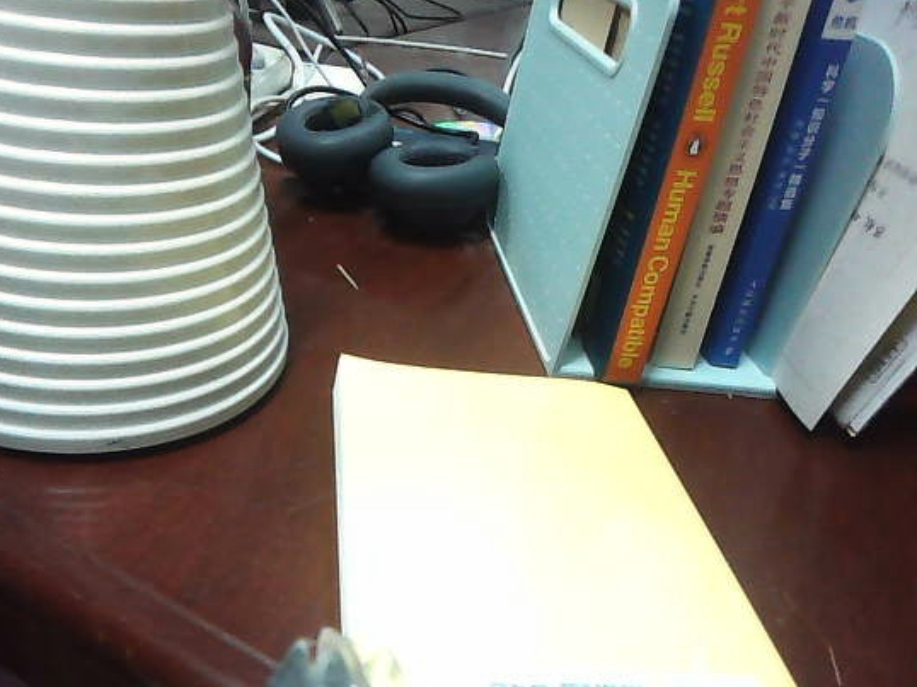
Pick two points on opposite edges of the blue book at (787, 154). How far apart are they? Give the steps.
Real size ≈ 2.4 cm
Edges: (767, 148), (814, 163)
Size in the image = sqrt((814 - 767)^2 + (163 - 148)^2) = 49 px
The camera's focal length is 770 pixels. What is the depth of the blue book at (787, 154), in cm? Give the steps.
Depth = focal length * real size / size in the image = 770 * 2.4 / 49 = 37.7 cm
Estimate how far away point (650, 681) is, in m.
0.23
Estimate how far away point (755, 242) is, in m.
0.37
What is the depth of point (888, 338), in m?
0.35
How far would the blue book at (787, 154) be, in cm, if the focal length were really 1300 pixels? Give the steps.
Depth = focal length * real size / size in the image = 1300 * 2.4 / 49 = 63.7 cm
